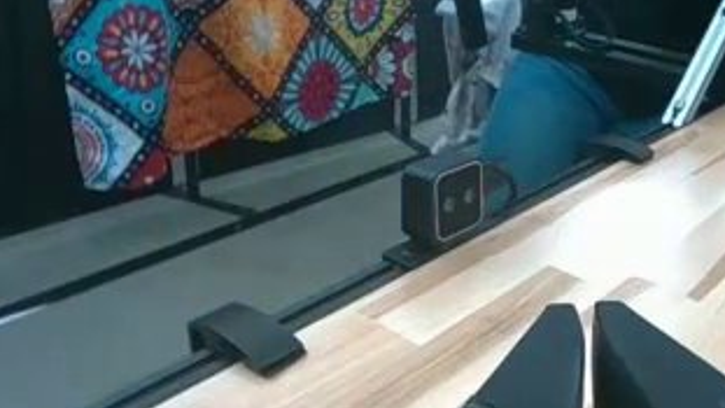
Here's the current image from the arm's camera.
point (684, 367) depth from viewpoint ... 0.08 metres
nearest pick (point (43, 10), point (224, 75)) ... Point (43, 10)
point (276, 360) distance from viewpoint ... 0.37 metres
